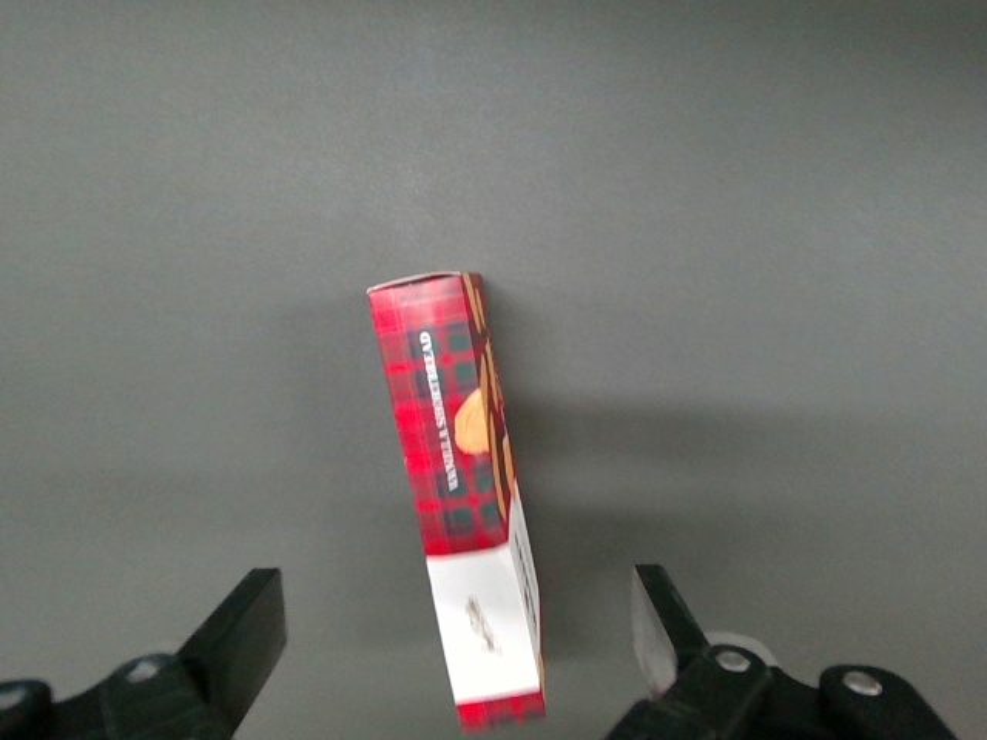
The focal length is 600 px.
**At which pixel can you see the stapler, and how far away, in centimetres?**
Not in frame.

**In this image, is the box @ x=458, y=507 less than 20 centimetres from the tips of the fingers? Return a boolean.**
True

